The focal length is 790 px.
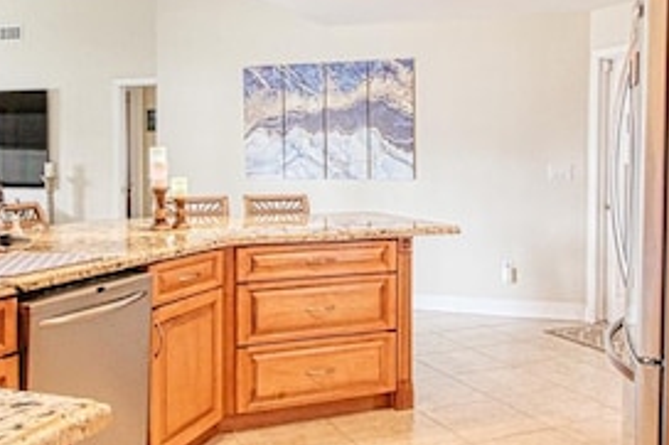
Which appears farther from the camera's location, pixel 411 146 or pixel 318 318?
pixel 411 146

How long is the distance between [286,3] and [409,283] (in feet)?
8.75

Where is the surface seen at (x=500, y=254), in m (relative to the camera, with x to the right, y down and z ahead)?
(1.29, 0.24, 6.04)

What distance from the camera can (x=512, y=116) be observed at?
233 inches

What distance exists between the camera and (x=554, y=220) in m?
5.88

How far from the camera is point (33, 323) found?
2.32m

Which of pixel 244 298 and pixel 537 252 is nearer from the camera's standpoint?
pixel 244 298

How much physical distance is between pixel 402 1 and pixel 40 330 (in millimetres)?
3756

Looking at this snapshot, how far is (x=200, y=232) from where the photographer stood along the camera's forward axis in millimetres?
3502

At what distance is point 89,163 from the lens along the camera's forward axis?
22.5ft

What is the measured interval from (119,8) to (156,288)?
4593 mm

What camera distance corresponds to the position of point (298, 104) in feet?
21.2

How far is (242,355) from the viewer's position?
3.44 metres

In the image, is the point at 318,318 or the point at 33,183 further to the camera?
the point at 33,183

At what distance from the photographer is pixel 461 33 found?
6012 millimetres

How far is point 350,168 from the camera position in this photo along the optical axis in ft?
21.0

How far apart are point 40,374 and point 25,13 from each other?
5.50 metres

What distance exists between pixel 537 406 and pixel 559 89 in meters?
2.79

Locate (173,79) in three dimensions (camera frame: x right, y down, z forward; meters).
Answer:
(-1.36, -1.22, 6.74)

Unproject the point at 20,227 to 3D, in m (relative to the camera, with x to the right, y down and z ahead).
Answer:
(-1.27, 0.01, 3.29)

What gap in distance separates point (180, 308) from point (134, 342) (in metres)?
0.35
